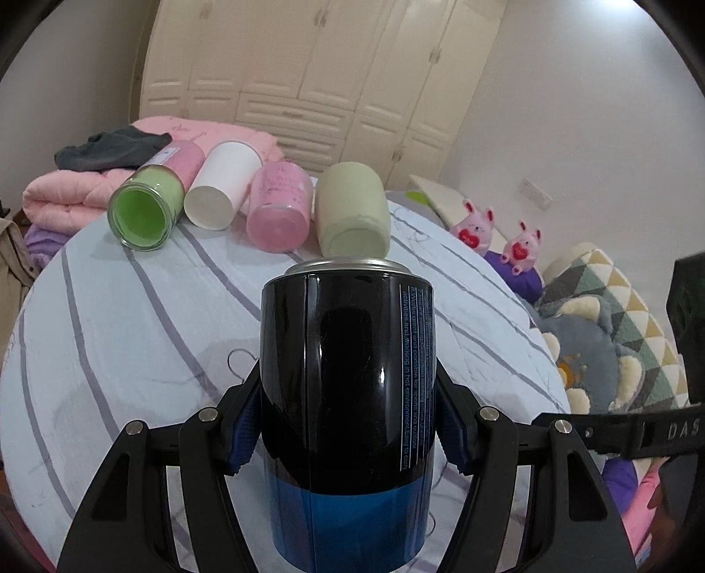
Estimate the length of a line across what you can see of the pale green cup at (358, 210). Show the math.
True span ≈ 6.7 cm
Edges: (314, 210), (388, 210)
Span in pixels = 388 − 314 = 74 px
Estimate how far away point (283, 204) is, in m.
0.207
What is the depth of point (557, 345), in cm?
53.8
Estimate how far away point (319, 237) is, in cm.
22.9
